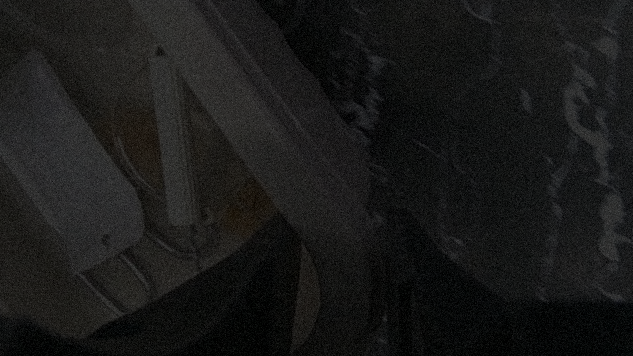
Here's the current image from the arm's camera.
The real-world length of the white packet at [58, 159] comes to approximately 9.7 cm.
